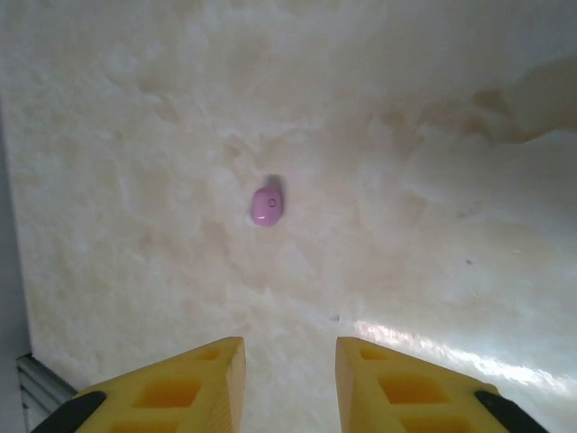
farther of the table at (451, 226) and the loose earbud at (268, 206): The loose earbud
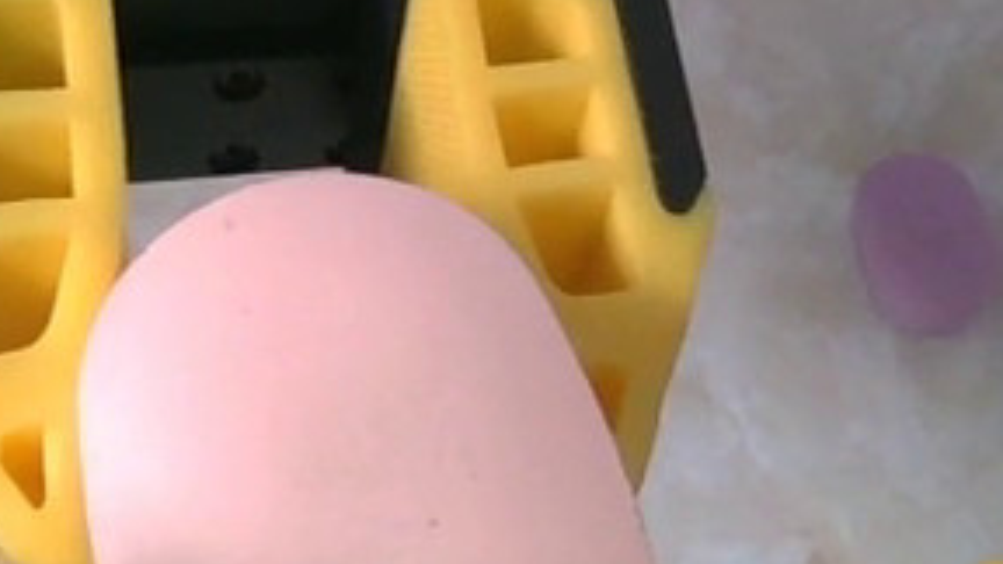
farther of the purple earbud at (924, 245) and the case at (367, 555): The purple earbud
